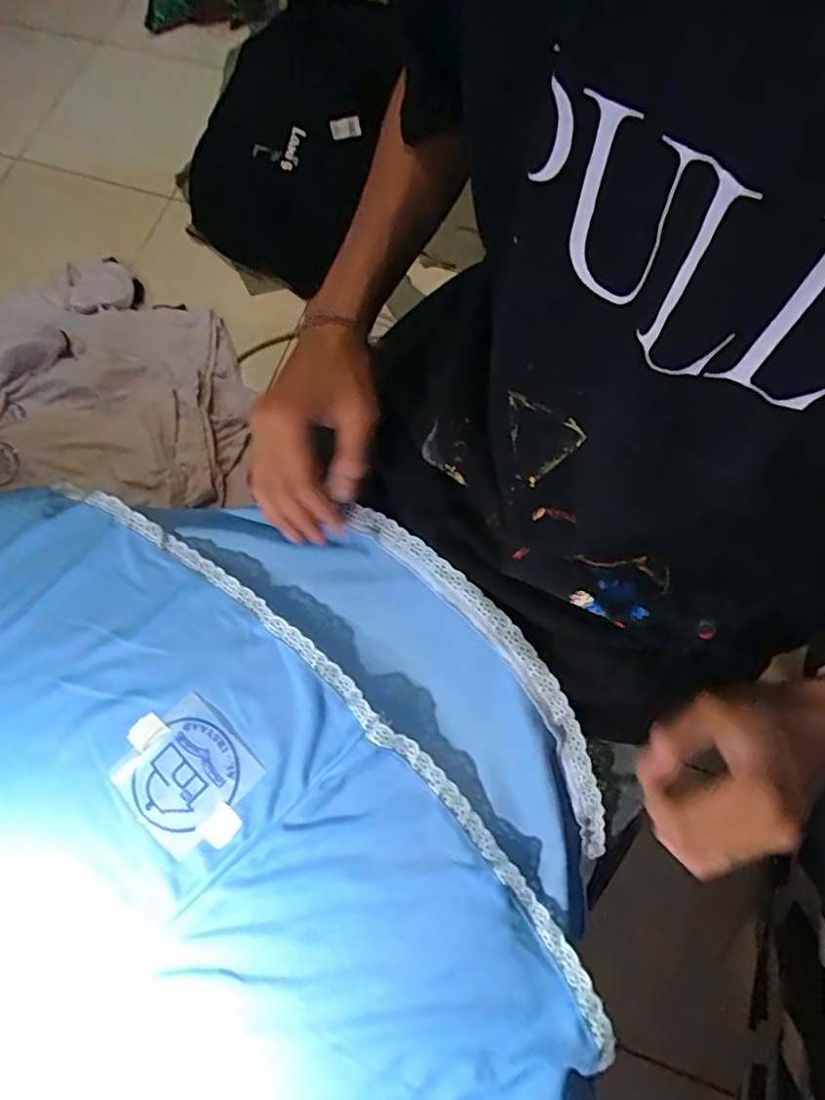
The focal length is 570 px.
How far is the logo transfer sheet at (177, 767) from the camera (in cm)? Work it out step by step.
Endpoints: (138, 720), (234, 837)
Real size ≈ 10.5 cm
Size in pixels = √((234 − 138)² + (837 − 720)²) = 151 px
Depth = focal length × real size ÷ size in pixels = 570 × 10.5 ÷ 151 = 39.6 cm
